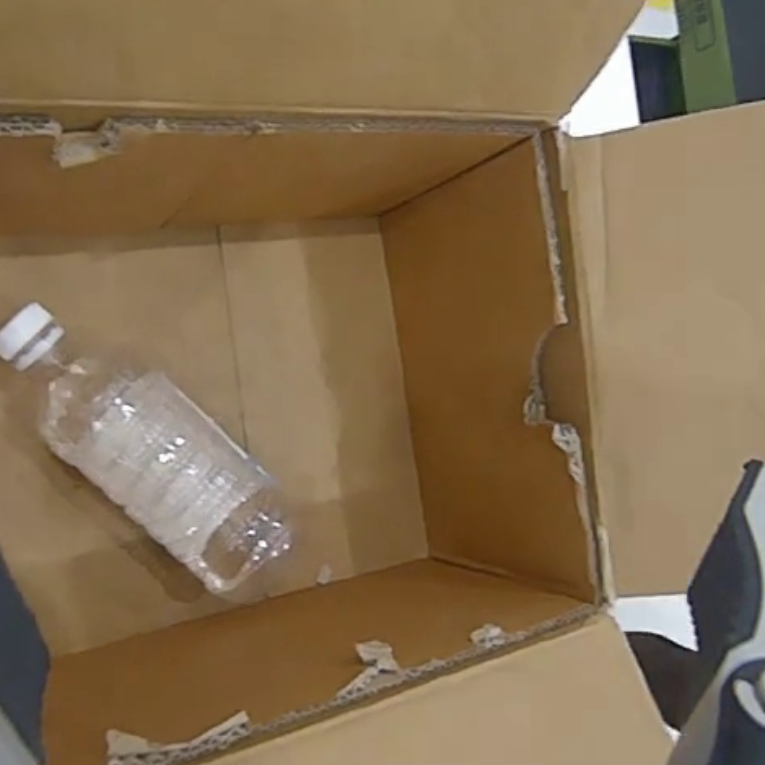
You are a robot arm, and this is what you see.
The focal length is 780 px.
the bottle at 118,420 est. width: 0.066 m
